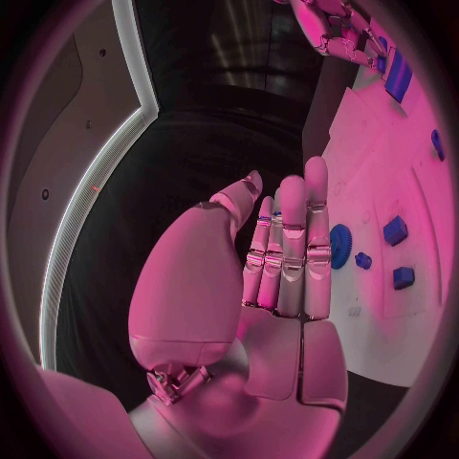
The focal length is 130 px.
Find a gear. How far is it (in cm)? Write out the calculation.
Position in the image: (340, 245)
Endpoints: (340, 224), (340, 268)
Size in the image = 268 − 224 = 44 px
True size ≈ 5.6 cm
Distance = focal length × true size / size in the image = 130 × 5.6 / 44 = 16.5 cm
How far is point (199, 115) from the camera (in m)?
1.088
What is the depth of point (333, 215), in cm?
20.8
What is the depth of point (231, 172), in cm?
82.3
